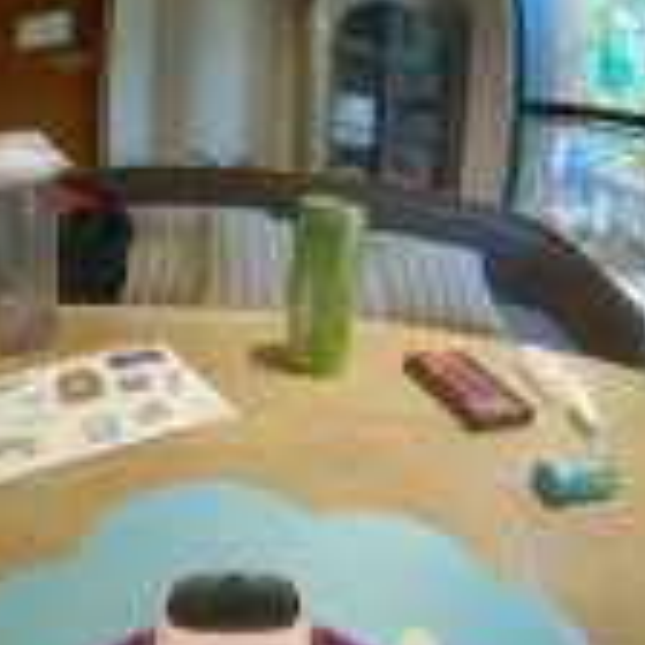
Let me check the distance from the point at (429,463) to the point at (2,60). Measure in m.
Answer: 3.139 metres
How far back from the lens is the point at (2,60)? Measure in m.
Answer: 2.216 metres
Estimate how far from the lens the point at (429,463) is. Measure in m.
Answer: 0.348 metres
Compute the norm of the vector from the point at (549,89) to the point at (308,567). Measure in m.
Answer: 2.464 metres
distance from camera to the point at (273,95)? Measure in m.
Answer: 2.621 metres
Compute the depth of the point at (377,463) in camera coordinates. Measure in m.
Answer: 0.337 metres
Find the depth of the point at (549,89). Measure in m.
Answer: 2.002 metres
